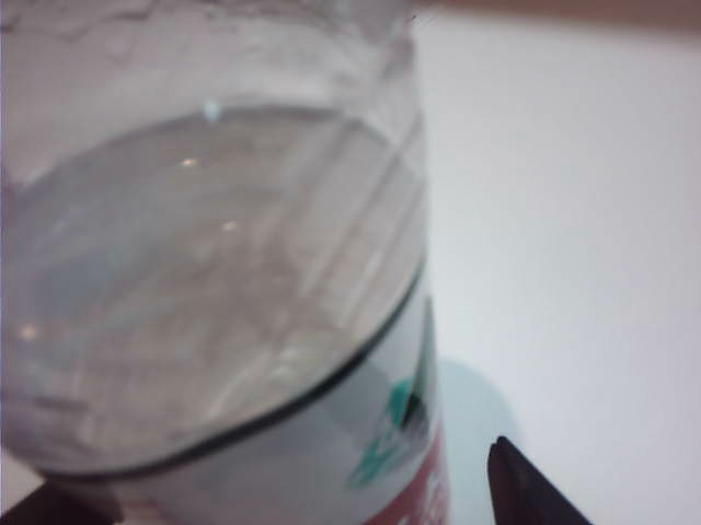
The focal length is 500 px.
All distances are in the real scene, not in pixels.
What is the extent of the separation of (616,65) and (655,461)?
24.6 cm

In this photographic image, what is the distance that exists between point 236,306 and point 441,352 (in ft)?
0.322

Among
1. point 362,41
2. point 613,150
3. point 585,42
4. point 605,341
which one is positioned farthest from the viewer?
point 362,41

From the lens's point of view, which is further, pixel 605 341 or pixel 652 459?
pixel 605 341

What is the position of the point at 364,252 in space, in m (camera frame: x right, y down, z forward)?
(0.004, -0.005, 0.251)

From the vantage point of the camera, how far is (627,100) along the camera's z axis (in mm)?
280

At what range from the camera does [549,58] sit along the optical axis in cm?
32.6

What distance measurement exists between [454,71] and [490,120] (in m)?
0.065

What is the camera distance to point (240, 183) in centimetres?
29.0

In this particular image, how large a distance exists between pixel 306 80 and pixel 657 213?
0.240 meters

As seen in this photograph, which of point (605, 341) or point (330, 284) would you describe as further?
point (330, 284)

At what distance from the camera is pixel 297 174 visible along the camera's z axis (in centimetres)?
29.3

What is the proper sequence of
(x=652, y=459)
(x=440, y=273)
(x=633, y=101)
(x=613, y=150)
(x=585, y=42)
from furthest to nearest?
(x=585, y=42) → (x=633, y=101) → (x=613, y=150) → (x=440, y=273) → (x=652, y=459)

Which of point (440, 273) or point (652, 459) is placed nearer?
point (652, 459)

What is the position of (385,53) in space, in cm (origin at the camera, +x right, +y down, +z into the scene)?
(2.1, -15.6, 37.4)

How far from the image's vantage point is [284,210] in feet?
0.894

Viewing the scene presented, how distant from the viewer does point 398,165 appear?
0.949ft

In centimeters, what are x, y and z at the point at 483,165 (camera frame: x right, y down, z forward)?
(6.7, -5.1, 26.4)

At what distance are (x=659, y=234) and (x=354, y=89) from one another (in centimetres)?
21.7

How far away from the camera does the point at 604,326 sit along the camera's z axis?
18.8cm

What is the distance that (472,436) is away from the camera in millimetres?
168

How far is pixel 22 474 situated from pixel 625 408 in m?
0.218

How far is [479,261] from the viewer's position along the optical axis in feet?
0.720
